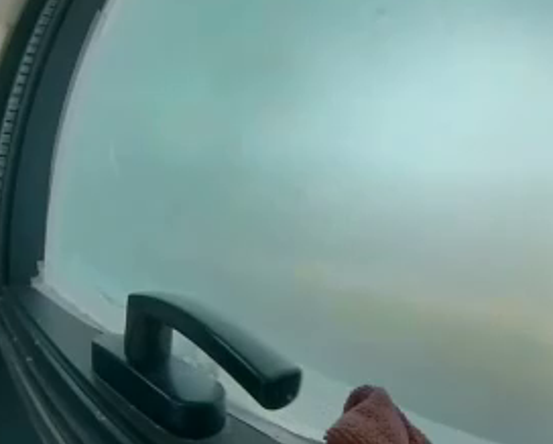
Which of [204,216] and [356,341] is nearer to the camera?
[356,341]

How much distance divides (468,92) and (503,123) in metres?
0.020

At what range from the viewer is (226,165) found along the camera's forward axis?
19.0 centimetres

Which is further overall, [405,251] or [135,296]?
[135,296]

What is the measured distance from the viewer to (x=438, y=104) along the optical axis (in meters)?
0.119

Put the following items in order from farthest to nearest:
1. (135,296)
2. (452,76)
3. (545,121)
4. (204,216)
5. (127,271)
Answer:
(127,271)
(204,216)
(135,296)
(452,76)
(545,121)

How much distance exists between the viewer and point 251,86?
191mm

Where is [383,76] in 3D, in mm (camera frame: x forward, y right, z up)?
(138, 44, 69)

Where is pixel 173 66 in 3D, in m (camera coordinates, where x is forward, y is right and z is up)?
(0.257, -0.085, 0.123)

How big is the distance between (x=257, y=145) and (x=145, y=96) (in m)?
0.159

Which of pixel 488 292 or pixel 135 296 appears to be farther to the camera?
pixel 135 296

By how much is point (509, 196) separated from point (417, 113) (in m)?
0.053

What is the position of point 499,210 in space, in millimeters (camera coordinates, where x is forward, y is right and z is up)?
(96, 80, 9)

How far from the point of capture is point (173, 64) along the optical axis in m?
0.258

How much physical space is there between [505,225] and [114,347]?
22.2 cm

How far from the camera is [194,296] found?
193mm

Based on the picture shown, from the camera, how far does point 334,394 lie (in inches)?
4.92

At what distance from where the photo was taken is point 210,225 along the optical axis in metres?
0.191

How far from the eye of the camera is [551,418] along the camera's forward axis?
66 millimetres

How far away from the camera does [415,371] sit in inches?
4.10

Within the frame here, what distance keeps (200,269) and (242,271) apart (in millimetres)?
36

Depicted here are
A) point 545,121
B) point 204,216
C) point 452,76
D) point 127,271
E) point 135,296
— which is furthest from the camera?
point 127,271

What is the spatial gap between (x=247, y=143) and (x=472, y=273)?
136mm
